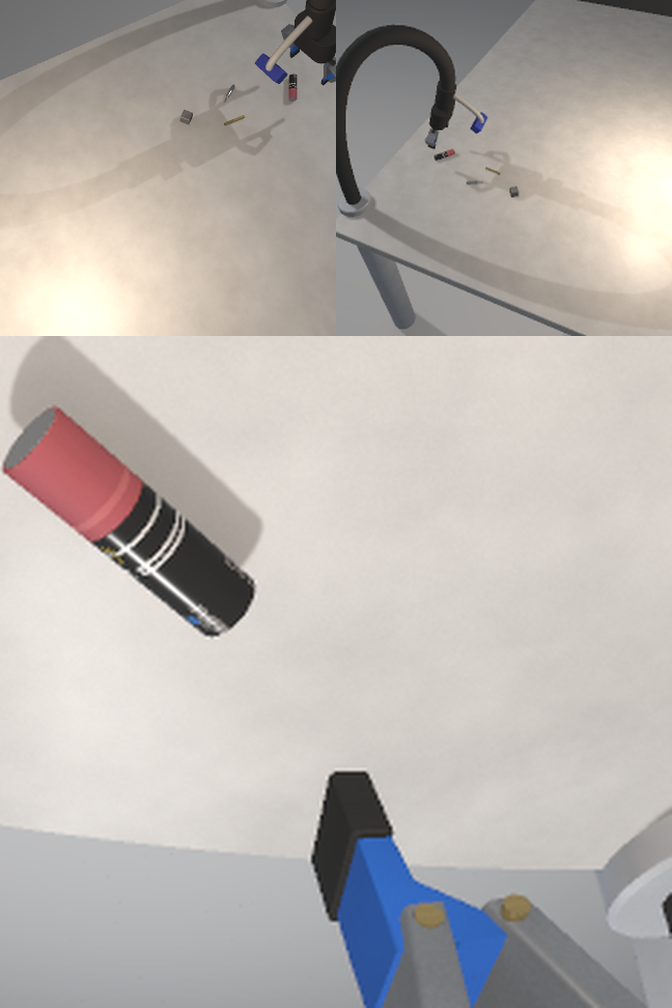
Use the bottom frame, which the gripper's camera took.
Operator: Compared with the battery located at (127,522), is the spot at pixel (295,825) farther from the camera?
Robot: Yes
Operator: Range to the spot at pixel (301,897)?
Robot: ~194.8 cm
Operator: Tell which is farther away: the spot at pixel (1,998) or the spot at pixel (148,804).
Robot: The spot at pixel (1,998)
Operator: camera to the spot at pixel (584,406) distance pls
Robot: ~18.6 cm
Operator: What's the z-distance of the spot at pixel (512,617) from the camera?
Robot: ~23.3 cm
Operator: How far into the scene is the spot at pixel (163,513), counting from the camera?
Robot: ~17.7 cm
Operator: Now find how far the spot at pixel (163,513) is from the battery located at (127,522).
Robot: ~0.9 cm
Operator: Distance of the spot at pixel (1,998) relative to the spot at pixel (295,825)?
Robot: ~248.6 cm
